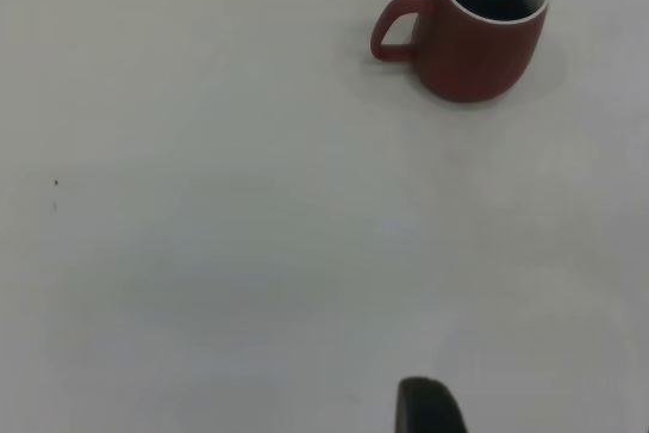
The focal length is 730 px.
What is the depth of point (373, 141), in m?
0.569
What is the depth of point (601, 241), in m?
0.538
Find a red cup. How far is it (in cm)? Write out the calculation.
Pixel: (467, 56)
Edge pixels: (372, 35), (538, 35)
Span in pixels = 538 - 372 = 166 px
True span ≈ 12.4 cm
Depth = focal length * true span / span in pixels = 730 * 12.4 / 166 = 54.5 cm
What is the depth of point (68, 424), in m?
0.466
